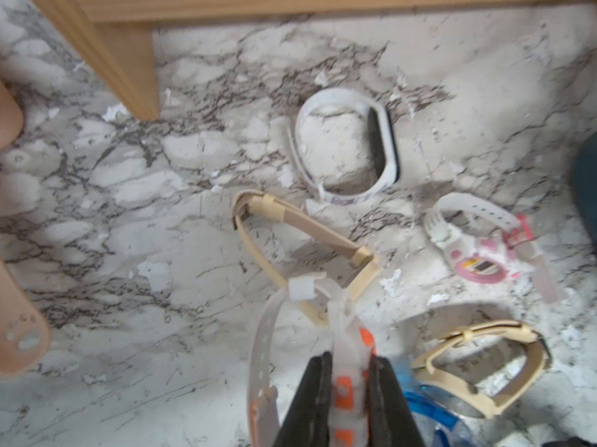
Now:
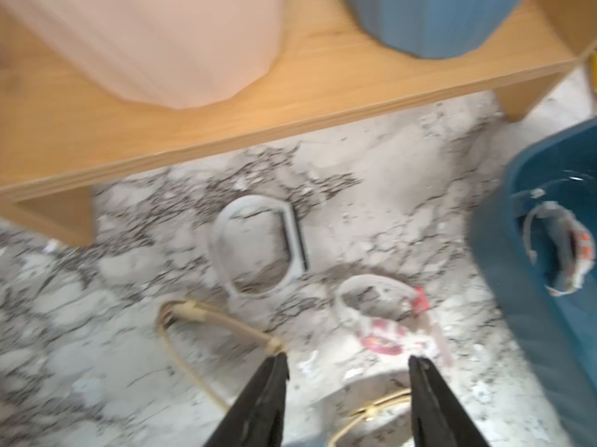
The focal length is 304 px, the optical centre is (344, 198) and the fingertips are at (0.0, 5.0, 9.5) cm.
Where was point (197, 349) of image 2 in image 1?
[272, 249]
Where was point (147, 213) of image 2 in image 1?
[217, 94]
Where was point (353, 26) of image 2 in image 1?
out of view
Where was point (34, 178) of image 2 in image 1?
out of view
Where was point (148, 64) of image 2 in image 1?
out of view
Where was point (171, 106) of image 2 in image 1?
out of view
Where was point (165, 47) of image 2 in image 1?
out of view
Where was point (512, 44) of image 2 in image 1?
out of view
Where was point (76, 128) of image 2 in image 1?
out of view
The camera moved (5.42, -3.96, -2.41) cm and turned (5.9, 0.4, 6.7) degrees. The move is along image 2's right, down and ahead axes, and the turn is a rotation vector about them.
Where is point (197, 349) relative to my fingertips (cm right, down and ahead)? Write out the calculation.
Same point in image 1: (272, 249)
Lens distortion: small
With the camera's turn undone = (272, 249) rotated by (-5.9, -0.4, -6.7) degrees = (276, 290)
Shift in x = 276 − 197 = 79 px
Pixels from centre = 276 − 344 = -68 px
Depth = (focal length × move right − pixels from centre × move ahead) / shift = (304 × 5.42 − (-68) × (-2.41)) / 79 = (1647.68 − 163.88) / 79 = 1483.8 / 79 = 18.8 cm
Right of the camera ≈ -9.2 cm
Down from the camera ≈ 8.8 cm
From the fingertips = (right, down, depth) − fingertips = (-9.2, 8.8, 18.8) − (0.0, 5.0, 9.5) = (-9.2, 3.8, 9.3) cm
If I closed now, would that point be between the fingertips? no
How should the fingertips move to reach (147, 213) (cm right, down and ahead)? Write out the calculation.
Same point in image 1: (217, 94)
Lens distortion: small, but non-square pixels can throw off triangulation
Depth by eye ≈ 21.1 cm
Right of the camera = (x − centre x) × depth / focal length = (147 − 344) × 21.1 / 304 = -13.7 cm
Down from the camera = (y − centre y) × depth / focal length = (213 − 198) × 21.1 / 304 = 1.0 cm
From the fingertips = (right, down, depth) − fingertips = (-13.7, 1.0, 21.1) − (0.0, 5.0, 9.5) = (-13.7, -4.0, 11.6) cm
If I closed now, would that point be between the fingertips? no
